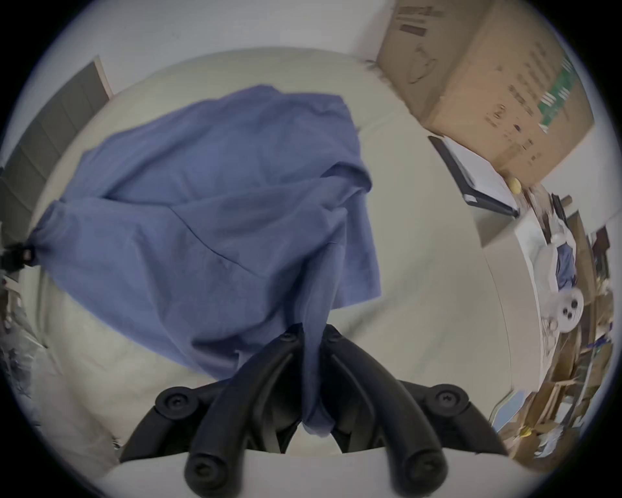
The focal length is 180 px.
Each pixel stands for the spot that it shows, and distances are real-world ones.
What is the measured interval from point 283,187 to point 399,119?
0.956ft

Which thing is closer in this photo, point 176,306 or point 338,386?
point 338,386

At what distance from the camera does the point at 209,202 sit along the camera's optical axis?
148mm

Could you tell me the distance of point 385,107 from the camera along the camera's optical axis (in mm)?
275

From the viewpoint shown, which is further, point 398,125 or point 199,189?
point 398,125

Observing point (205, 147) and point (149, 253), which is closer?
point (149, 253)

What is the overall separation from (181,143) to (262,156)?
0.12 meters

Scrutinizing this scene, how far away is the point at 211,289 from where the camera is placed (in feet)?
0.43

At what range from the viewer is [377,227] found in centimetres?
17.5

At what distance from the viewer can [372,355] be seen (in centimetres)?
13.6

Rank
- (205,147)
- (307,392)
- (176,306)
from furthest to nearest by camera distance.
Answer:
(205,147)
(176,306)
(307,392)

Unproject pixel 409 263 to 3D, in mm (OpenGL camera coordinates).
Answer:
(99, -14, -167)

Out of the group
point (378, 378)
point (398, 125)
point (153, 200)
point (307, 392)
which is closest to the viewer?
point (378, 378)

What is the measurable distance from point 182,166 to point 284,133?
127 mm

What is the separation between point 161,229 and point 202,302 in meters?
0.09

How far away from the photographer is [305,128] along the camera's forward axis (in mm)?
193

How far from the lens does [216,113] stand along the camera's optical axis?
19.3 cm

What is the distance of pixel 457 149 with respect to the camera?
0.829 feet

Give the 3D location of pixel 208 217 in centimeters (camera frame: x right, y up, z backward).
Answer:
(-9.0, 2.8, -14.5)

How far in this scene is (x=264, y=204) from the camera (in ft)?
0.51

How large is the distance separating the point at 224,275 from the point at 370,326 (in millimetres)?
128

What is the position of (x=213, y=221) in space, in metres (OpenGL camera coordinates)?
(-0.084, 0.024, -0.144)

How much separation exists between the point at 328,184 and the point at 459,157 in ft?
0.96
